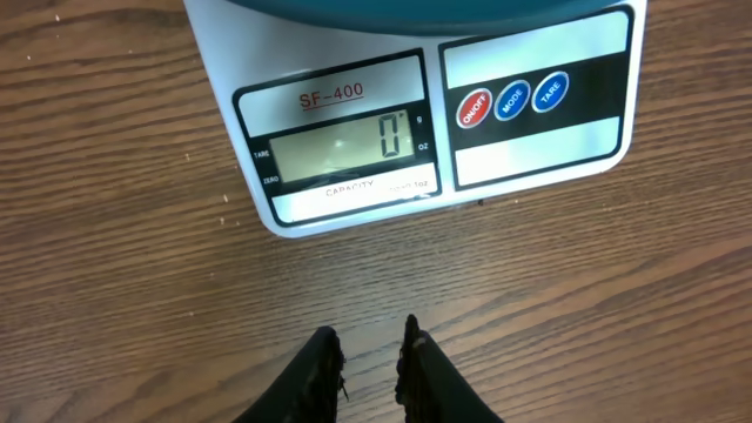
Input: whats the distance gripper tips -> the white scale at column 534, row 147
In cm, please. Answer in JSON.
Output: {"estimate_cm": 10.1}
